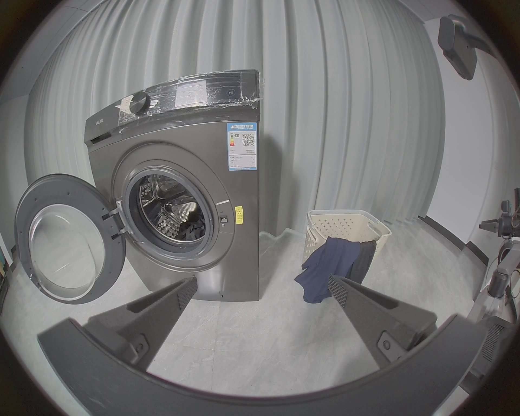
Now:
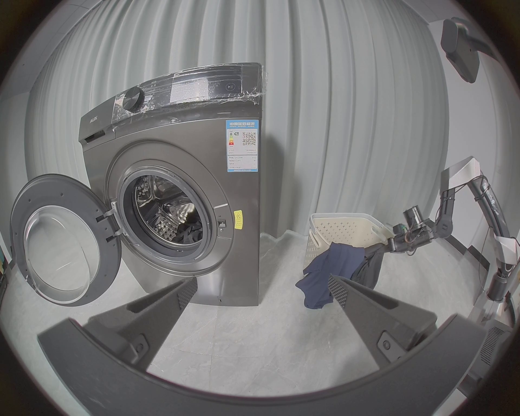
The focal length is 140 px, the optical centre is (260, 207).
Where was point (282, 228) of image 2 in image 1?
[282, 226]
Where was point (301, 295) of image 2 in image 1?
[300, 290]
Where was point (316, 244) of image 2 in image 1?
[314, 240]
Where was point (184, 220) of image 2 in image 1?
[185, 219]
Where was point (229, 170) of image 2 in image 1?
[230, 168]
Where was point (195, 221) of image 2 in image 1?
[197, 220]
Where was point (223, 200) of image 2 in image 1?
[224, 197]
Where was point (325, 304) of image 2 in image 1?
[324, 298]
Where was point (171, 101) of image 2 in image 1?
[176, 105]
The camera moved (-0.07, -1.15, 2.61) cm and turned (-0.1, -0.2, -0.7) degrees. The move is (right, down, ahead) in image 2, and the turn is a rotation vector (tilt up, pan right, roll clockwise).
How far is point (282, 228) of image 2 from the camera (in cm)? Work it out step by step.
In image 1: (282, 226)
Lens distortion: small
With the camera's turn undone = (282, 226) rotated by (0.1, 0.2, 0.7) degrees = (282, 226)
Parallax in y = 226 - 228 = -2 px, too small to triangulate
Estimated depth ≈ 102.3 cm
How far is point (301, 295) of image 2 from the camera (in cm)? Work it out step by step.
In image 1: (300, 290)
Lens distortion: too large to triangulate
Estimated depth ≈ 61.7 cm
